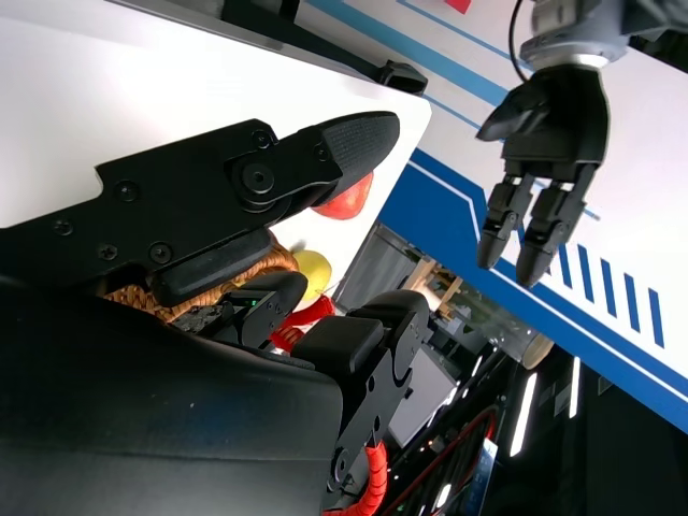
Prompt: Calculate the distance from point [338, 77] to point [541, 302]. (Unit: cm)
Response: 100.0 cm

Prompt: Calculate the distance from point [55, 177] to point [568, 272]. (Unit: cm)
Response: 116.7 cm

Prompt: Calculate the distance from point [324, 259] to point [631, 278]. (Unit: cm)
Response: 87.0 cm

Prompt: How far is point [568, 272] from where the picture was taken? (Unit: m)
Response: 1.117 m

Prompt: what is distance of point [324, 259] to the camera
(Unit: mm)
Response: 602 mm

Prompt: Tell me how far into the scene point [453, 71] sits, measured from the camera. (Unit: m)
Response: 1.088 m

